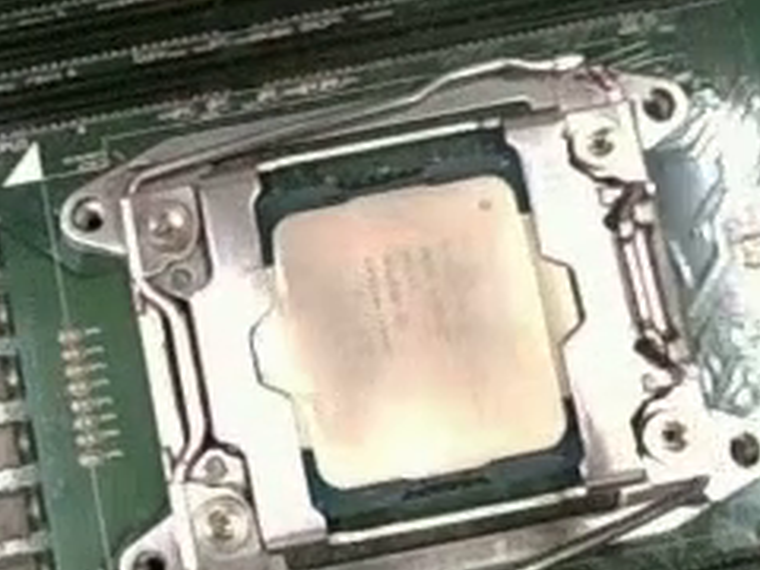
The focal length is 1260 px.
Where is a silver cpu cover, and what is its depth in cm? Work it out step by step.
Position in the image: (406, 337)
Endpoints: (153, 390), (668, 281)
Size in pixels = sqrt((668 - 153)^2 + (390 - 281)^2) = 526 px
Real size ≈ 8.2 cm
Depth = focal length * real size / size in pixels = 1260 * 8.2 / 526 = 19.6 cm
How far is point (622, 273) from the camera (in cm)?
19.5
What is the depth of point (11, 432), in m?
0.192
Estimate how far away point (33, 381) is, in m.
0.199
